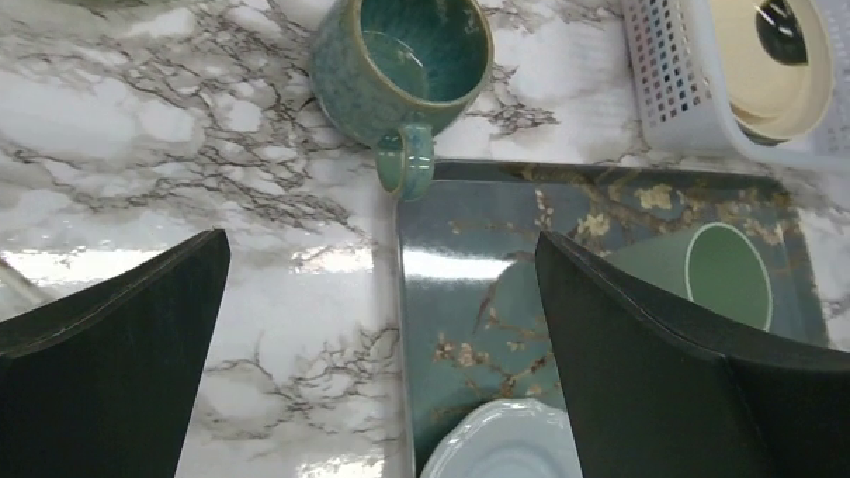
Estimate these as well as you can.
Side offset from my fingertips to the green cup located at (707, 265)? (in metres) 0.215 m right
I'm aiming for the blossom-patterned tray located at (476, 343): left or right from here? right
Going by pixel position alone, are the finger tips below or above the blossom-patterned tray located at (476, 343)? above
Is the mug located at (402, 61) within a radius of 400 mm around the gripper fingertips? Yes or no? yes
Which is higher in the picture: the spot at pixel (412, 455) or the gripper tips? the gripper tips
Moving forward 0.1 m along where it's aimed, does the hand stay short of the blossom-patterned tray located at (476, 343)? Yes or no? no
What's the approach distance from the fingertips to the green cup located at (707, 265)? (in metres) roughly 0.111 m
